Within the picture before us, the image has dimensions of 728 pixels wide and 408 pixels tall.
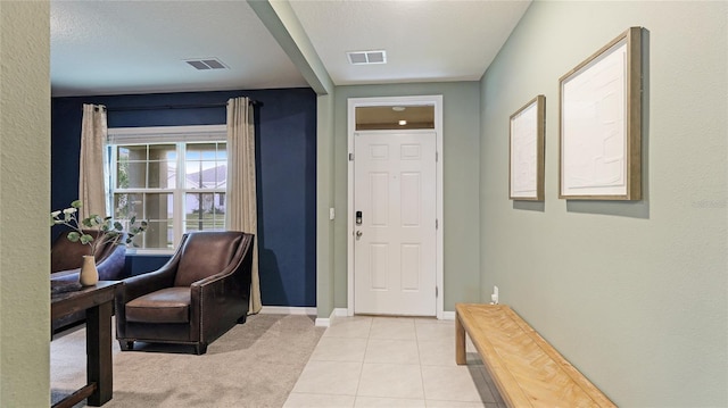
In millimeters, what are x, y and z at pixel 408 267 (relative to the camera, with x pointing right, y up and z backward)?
(485, -687, -3666)

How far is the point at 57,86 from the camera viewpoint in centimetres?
383

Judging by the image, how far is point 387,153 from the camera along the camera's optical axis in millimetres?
3660

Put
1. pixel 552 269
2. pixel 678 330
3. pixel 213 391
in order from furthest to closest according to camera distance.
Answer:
pixel 213 391 → pixel 552 269 → pixel 678 330

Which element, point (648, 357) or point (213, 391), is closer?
point (648, 357)

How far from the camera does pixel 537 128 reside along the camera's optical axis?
1.99 m

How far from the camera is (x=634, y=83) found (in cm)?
117

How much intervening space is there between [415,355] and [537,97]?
207 centimetres

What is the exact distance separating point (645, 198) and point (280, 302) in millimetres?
3505

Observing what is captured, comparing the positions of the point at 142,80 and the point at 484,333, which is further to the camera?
the point at 142,80

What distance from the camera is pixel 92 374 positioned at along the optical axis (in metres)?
2.09

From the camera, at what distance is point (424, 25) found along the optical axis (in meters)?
2.43

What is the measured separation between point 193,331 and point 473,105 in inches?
131

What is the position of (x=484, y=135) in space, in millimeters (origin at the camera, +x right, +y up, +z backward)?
(1190, 677, -3371)

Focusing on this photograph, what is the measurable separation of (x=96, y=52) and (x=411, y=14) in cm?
281

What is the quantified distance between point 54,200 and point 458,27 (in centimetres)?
497

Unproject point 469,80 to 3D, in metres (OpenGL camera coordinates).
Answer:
(1.08, 1.28, -3.50)

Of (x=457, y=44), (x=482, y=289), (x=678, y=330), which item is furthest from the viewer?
(x=482, y=289)

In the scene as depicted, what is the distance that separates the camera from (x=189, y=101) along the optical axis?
4.01 meters

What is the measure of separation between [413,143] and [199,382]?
111 inches

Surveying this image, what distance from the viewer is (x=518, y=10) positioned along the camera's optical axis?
7.32 ft

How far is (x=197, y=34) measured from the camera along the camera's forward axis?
8.93 feet

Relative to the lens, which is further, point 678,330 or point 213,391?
point 213,391
